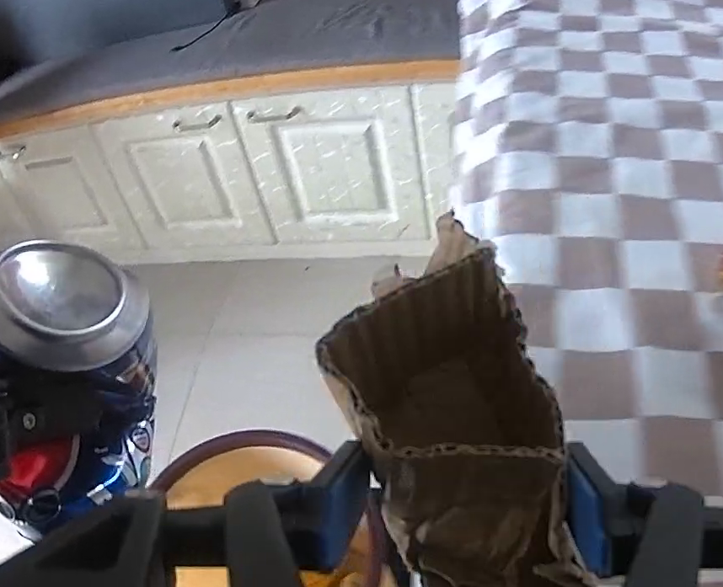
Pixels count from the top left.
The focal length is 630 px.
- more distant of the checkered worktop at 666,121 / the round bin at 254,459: The round bin.
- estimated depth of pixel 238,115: 44.9 inches.
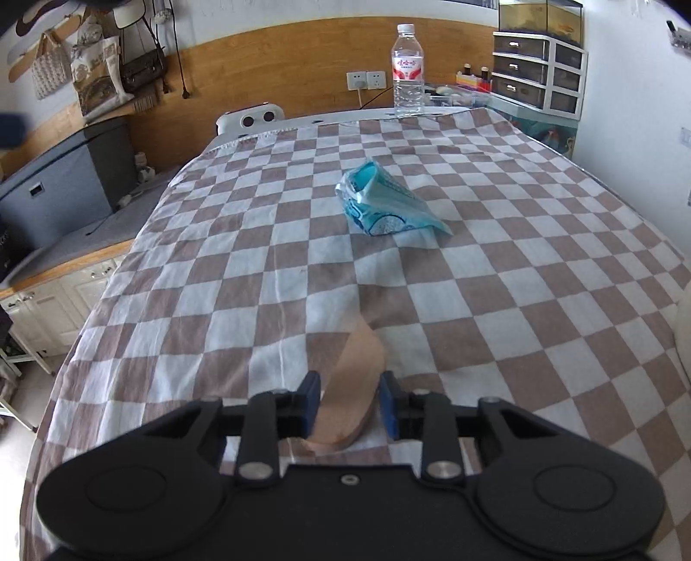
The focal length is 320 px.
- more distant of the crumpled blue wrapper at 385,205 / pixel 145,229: Pixel 145,229.
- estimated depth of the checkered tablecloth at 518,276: 9.2 inches.
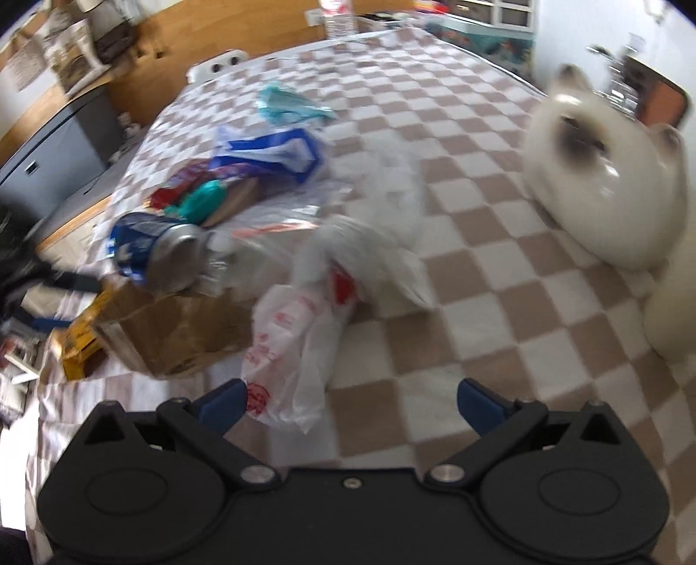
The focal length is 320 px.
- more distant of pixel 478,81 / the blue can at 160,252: Pixel 478,81.
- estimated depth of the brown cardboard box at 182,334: 6.5 inches.
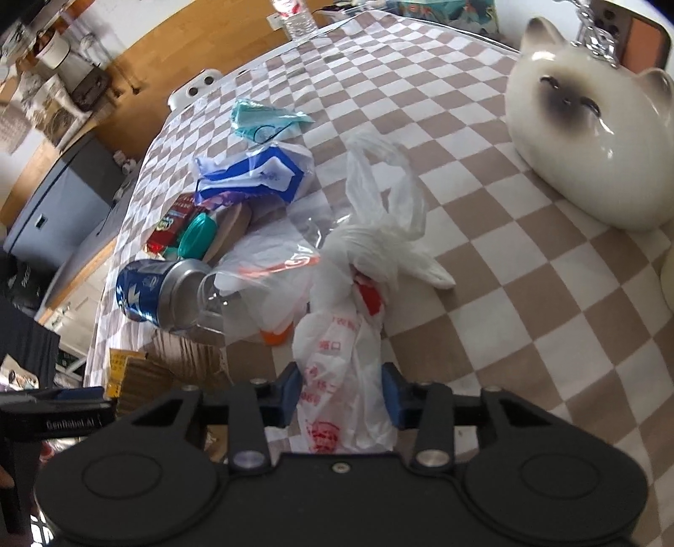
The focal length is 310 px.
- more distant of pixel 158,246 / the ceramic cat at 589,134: Pixel 158,246.
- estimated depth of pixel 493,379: 5.9 inches.
